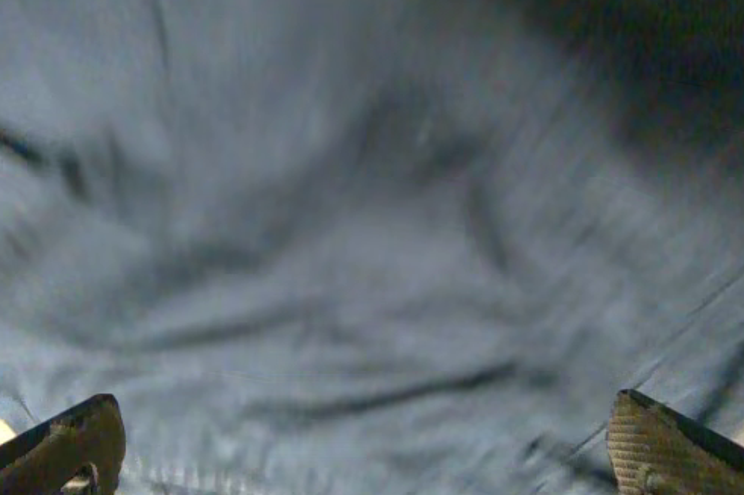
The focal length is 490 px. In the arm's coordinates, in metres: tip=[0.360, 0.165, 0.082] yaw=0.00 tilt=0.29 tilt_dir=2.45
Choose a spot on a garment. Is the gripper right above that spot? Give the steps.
Garment: pixel (394, 223)
Going straight down, the gripper lands at: (419, 287)
Offset right in the picture ≈ -0.009 m
Offset up in the picture ≈ 0.023 m
Picture right, in the arm's axes = (cos(yaw), sin(yaw)) = (cos(0.00), sin(0.00)) = (1.000, 0.000)
Picture up, in the arm's axes = (-sin(yaw), cos(yaw)) = (0.000, 1.000)
Move = offset right × picture right + offset up × picture up = -0.009 × (1.000, 0.000) + 0.023 × (0.000, 1.000) = (-0.009, 0.023) m
Goal = tip + move = (0.360, 0.165) + (-0.009, 0.023) = (0.351, 0.188) m
Distance to move = √((-0.009)² + 0.023²) = 0.025 m
Lined up (within 0.02 m)? 0.025 ≥ 0.02, so no
